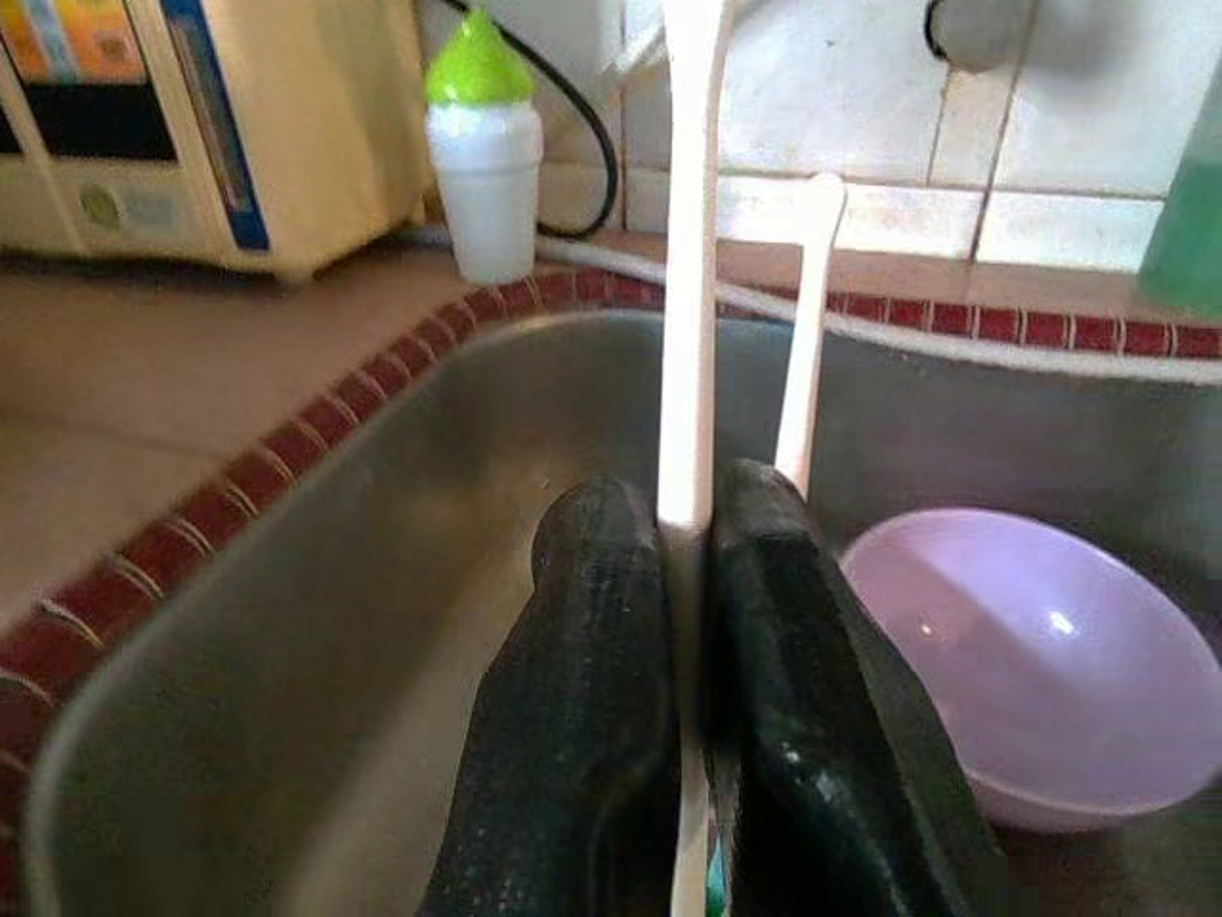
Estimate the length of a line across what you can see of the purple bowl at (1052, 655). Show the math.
True span: about 13.9 cm
Edges: (966, 509), (1146, 813)
Span in the image = sqrt((1146 - 966)^2 + (813 - 509)^2) = 353 px
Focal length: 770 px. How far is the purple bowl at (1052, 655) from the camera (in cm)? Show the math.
Depth = focal length * true span / span in the image = 770 * 13.9 / 353 = 30.3 cm
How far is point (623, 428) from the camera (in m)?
0.41
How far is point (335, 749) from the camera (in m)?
0.29
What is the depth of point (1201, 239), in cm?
33.4
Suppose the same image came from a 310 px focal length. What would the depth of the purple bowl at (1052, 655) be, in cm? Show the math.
Depth = focal length * true span / span in the image = 310 * 13.9 / 353 = 12.2 cm
